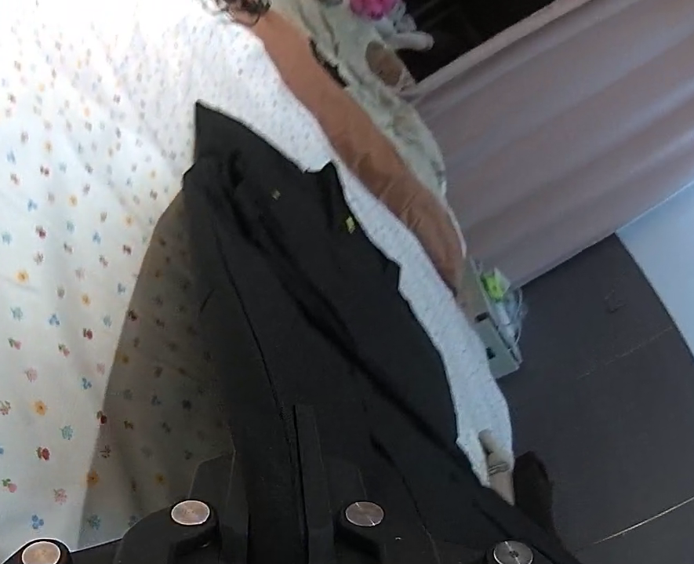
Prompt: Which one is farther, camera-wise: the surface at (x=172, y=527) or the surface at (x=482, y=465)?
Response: surface at (x=482, y=465)

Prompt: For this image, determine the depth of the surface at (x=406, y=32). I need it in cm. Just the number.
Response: 170.5

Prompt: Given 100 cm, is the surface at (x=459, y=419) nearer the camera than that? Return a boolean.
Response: true

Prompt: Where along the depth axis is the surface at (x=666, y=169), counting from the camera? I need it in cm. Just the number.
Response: 190.2

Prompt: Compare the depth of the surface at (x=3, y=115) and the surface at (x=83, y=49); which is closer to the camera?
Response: surface at (x=3, y=115)

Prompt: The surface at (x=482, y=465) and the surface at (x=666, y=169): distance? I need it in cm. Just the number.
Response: 192.6

